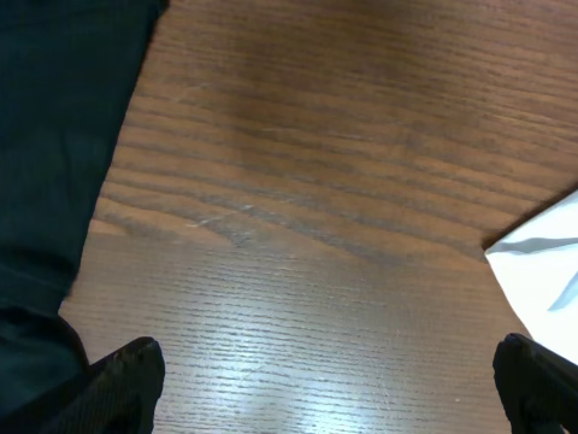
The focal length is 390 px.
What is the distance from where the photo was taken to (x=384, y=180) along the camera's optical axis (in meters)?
0.227

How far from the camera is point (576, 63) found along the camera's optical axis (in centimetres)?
21.9

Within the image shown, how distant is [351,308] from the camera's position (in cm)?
23.3

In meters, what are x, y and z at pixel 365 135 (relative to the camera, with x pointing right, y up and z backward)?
(0.045, 0.047, -0.225)

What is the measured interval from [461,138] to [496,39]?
6.2 cm

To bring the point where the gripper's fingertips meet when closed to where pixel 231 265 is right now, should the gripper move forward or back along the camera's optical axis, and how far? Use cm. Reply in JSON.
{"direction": "forward", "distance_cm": 13.8}

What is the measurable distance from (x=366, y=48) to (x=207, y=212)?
13.1cm

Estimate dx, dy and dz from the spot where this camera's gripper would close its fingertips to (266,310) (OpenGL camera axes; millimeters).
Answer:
(-22, -21, -140)

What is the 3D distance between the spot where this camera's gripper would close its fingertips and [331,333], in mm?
145

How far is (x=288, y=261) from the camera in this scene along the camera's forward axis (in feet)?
0.760

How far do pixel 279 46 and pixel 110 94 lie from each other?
0.316ft

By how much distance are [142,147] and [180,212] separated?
0.136ft

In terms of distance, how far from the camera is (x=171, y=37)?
0.732ft

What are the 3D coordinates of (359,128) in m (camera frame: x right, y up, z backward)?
(0.041, 0.051, -0.225)

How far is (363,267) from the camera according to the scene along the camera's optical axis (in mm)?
231

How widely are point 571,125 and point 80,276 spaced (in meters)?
0.305

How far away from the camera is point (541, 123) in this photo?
0.222 metres

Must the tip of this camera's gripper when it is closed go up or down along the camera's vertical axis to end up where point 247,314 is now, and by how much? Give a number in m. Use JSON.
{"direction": "down", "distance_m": 0.023}

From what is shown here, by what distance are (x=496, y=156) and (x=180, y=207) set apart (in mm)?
190

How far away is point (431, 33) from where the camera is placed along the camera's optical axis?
22.0 cm

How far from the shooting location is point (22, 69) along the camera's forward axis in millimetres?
219

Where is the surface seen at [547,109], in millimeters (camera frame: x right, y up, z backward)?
(157, 66, -222)
